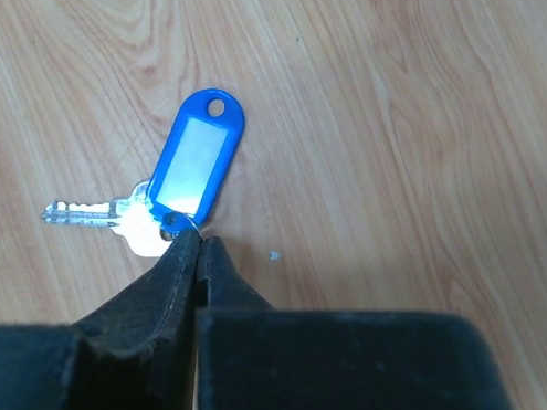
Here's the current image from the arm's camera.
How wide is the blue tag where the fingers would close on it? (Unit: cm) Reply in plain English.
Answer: Somewhere near 2.2 cm.
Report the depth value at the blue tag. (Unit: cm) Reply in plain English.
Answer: 15.2 cm from the camera.
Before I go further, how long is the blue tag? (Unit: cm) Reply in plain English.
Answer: 4.9 cm.
